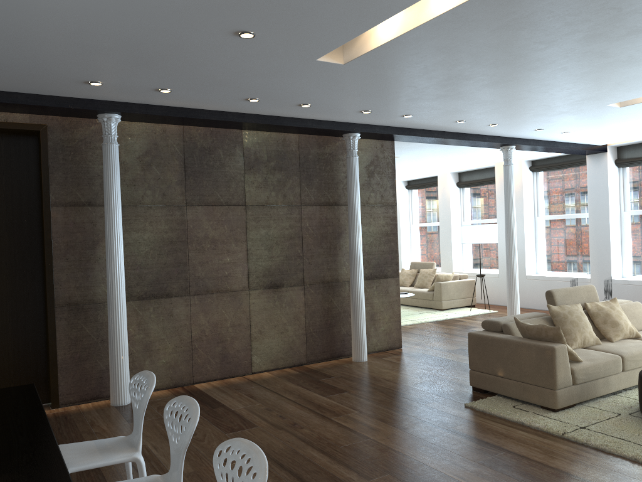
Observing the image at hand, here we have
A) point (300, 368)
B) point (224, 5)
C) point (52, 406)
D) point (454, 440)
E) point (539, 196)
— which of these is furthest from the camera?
point (539, 196)

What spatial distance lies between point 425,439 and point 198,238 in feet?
10.9

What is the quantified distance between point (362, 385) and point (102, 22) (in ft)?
13.8

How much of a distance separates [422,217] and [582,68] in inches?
374

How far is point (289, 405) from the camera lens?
533 cm

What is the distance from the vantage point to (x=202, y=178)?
632 centimetres

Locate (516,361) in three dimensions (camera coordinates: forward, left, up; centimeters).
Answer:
(507, -179, -110)

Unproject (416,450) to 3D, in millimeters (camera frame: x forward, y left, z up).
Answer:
(4101, -705, -1542)

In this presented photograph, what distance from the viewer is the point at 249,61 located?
172 inches

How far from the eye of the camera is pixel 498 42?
4.15m

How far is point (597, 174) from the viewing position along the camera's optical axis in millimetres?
9865

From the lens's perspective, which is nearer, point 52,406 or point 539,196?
point 52,406

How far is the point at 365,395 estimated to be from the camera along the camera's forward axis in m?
5.55

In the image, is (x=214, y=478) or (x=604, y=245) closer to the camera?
(x=214, y=478)

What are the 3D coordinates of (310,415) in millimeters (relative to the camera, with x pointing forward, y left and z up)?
(4989, 93, -1567)

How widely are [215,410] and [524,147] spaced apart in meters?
6.33

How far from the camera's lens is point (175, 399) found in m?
2.80

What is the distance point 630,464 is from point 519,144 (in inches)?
225

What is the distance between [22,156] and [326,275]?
12.1 feet

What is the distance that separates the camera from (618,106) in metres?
6.57

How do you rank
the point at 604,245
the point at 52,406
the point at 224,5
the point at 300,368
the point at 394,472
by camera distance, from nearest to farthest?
the point at 224,5 < the point at 394,472 < the point at 52,406 < the point at 300,368 < the point at 604,245

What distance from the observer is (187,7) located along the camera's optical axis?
10.9 ft
